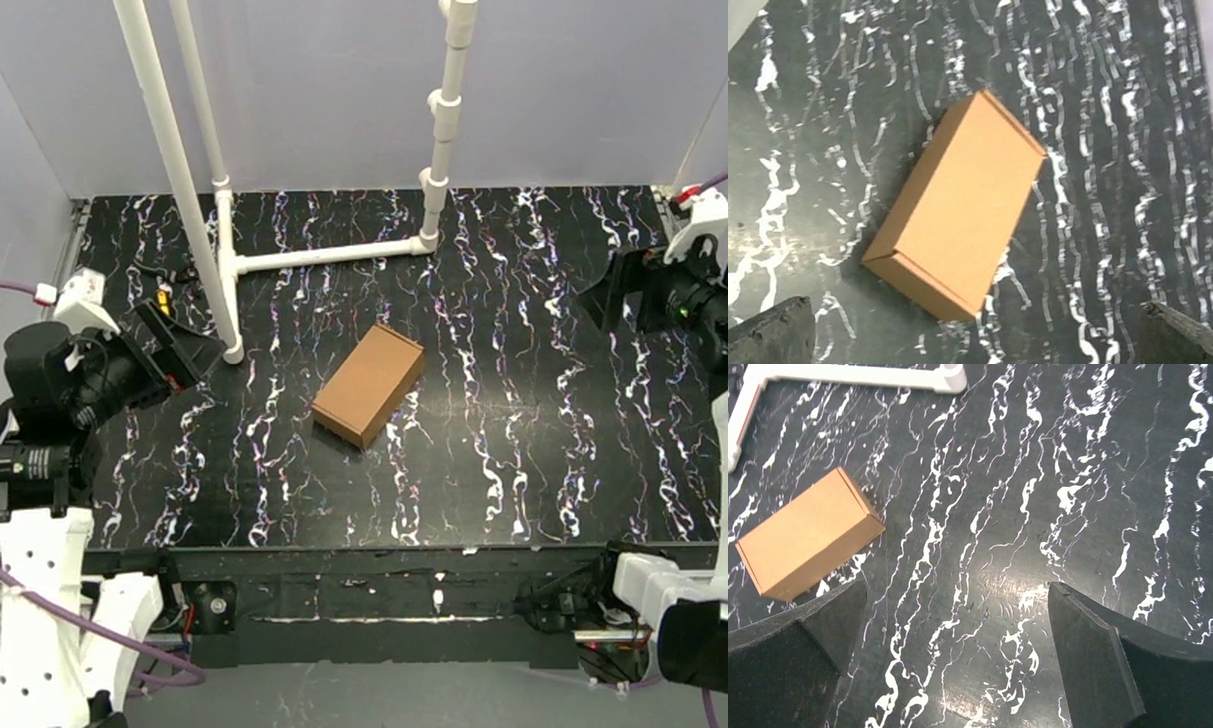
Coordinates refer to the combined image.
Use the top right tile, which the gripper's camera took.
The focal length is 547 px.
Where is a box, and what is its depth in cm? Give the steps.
Pixel: (958, 203)
Opposite edges: (910, 175), (1013, 233)
Apparent size = sqrt((1013 - 910)^2 + (233 - 175)^2) = 118 px
Physical size ≈ 10.1 cm
Distance = focal length * physical size / apparent size = 547 * 10.1 / 118 = 46.8 cm
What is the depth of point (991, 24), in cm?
57.6
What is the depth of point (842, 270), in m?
0.42
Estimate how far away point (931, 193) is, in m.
0.43
